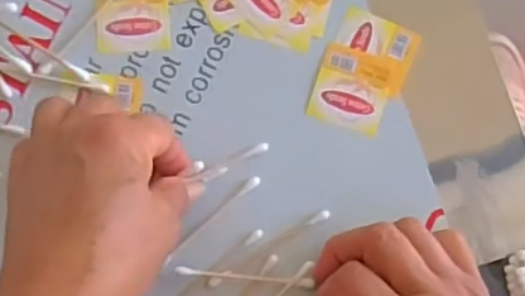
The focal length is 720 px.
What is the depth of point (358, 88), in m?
0.385
